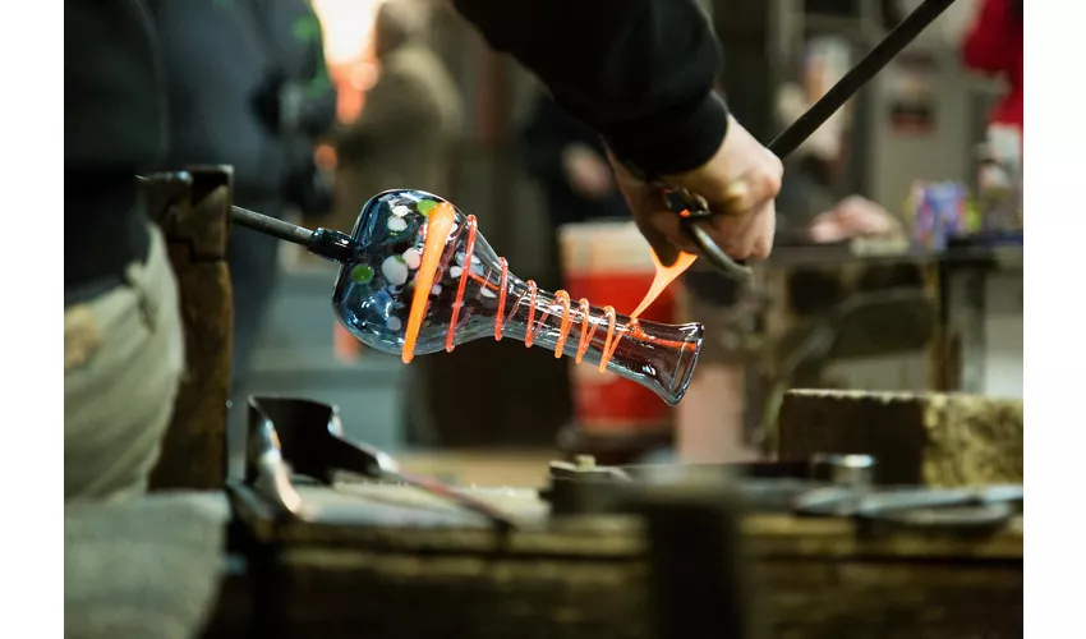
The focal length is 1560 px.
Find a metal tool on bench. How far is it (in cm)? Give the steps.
Position in the image: (323, 459)
Edges: (249, 436), (510, 518)
Size in the image = sqrt((510 - 249)^2 + (518 - 436)^2) = 274 px
True size: about 19.3 cm
Depth = focal length * true size / size in the image = 1560 * 19.3 / 274 = 109.9 cm
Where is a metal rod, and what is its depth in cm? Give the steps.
Position in the image: (271, 226)
Edges: (230, 212), (312, 239)
Size in the image = sqrt((312 - 230)^2 + (239 - 212)^2) = 86 px
True size: about 5.9 cm
Depth = focal length * true size / size in the image = 1560 * 5.9 / 86 = 107.0 cm
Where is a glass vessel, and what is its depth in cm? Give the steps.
Position in the image: (481, 298)
Edges: (350, 254), (693, 367)
Size in the image = sqrt((693 - 350)^2 + (367 - 254)^2) = 361 px
True size: about 24.1 cm
Depth = focal length * true size / size in the image = 1560 * 24.1 / 361 = 104.1 cm
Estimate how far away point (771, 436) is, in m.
1.181
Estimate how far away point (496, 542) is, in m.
1.092
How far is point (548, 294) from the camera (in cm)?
107.8
